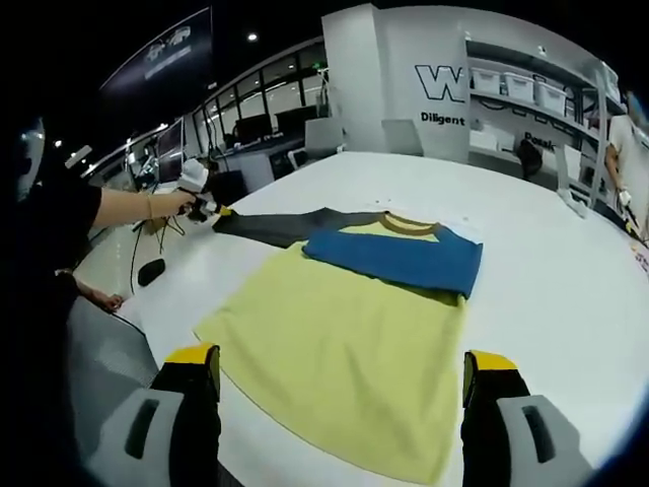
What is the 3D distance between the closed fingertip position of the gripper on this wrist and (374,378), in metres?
0.111

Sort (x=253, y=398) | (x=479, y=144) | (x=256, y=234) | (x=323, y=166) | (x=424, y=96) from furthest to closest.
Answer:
(x=424, y=96) > (x=479, y=144) > (x=323, y=166) > (x=256, y=234) > (x=253, y=398)

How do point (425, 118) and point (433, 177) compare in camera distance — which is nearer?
point (433, 177)

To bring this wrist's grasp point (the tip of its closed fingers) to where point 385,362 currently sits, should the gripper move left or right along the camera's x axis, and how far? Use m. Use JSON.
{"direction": "right", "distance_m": 0.044}

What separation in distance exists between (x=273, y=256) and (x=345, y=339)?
0.232m

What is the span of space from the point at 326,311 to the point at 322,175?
2.112 ft

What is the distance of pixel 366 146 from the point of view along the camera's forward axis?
235.4cm

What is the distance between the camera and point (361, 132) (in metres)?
2.274

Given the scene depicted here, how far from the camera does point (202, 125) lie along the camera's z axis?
4.535m

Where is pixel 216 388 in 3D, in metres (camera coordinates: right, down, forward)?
(-0.059, 0.066, 0.078)

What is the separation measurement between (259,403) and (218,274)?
0.277 meters

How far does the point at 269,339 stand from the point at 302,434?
0.133 m

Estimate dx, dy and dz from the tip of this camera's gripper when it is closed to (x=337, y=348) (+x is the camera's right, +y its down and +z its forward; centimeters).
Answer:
(-1.0, 5.7, 11.0)

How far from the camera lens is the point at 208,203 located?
471mm

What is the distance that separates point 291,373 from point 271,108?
15.196 ft

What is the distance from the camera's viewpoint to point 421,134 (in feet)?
7.106

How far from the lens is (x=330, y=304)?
0.959 ft

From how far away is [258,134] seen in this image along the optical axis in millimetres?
2525

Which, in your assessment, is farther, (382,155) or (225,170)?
(225,170)

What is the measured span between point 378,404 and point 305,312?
0.514 ft

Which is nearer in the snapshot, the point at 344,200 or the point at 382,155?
the point at 344,200

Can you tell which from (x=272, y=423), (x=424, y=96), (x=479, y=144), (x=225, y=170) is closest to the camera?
(x=272, y=423)

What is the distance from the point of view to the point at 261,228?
1.644 ft

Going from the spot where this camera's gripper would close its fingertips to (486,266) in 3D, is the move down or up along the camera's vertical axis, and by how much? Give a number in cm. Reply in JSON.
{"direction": "up", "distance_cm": 3.3}

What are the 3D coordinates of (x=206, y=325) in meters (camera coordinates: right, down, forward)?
(-0.205, 0.113, 0.280)

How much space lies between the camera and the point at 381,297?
0.955ft

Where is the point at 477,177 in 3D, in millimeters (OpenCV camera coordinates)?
(554, -302, 669)
